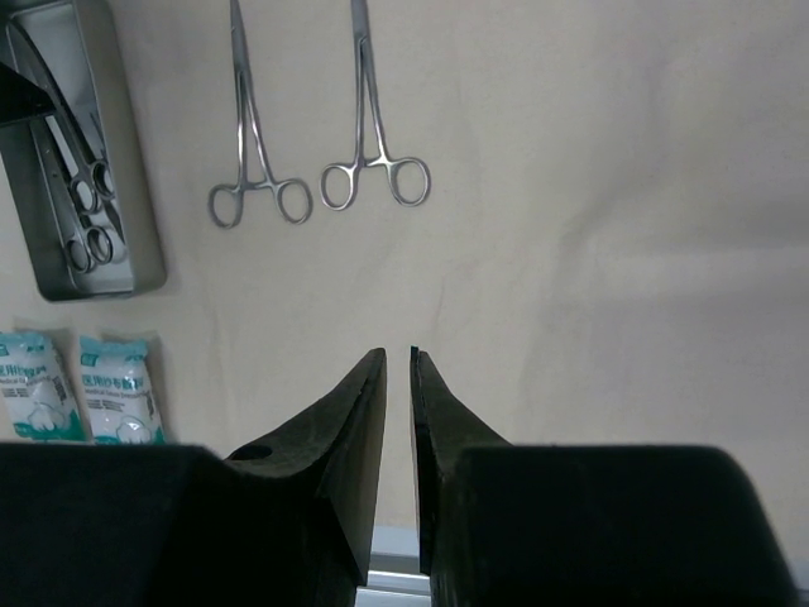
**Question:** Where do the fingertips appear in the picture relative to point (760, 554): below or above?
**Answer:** Above

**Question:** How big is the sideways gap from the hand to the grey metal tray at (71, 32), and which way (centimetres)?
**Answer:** Left: 22.7 centimetres

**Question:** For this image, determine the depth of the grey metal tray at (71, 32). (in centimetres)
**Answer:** Approximately 33.0 centimetres

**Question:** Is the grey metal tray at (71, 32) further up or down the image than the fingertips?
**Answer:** Up

